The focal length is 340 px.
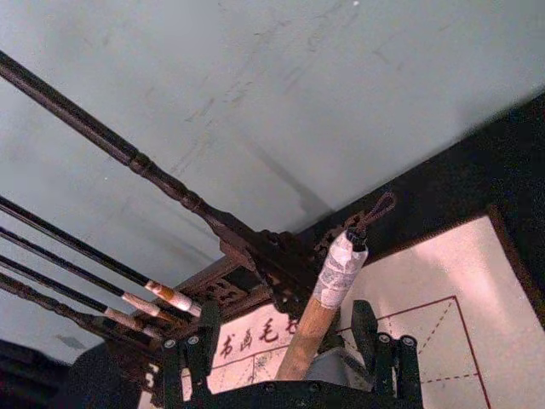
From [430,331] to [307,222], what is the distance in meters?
0.21

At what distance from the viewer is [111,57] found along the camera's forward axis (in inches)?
11.34

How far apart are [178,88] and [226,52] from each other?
5.8 cm

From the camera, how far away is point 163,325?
14.13 inches

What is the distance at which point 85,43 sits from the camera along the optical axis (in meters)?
0.28

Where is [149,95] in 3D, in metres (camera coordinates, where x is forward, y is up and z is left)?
(0.311, 0.102, 0.113)

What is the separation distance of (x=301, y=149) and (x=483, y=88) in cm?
16.3

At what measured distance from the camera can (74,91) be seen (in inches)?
12.42

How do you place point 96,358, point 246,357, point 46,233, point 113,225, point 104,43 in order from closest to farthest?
point 46,233 < point 104,43 < point 246,357 < point 113,225 < point 96,358

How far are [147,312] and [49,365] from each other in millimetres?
792

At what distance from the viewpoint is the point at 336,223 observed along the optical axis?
1.204ft

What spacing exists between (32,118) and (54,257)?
0.528 feet

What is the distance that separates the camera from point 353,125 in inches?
12.25

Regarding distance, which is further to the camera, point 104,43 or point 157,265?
point 157,265

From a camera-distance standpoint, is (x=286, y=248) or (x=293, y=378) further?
(x=286, y=248)

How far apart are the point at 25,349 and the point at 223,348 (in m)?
0.74

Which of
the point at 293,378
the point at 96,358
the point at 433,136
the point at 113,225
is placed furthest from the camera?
the point at 96,358

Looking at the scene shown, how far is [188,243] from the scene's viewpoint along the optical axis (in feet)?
1.52

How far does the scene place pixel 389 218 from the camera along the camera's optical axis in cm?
31.4

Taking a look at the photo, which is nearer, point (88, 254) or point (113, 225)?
point (88, 254)

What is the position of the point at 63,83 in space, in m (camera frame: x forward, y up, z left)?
(0.311, 0.113, 0.194)

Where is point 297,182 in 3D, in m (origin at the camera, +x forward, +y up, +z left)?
(0.367, 0.024, -0.030)

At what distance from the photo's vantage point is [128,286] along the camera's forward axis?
0.56 meters
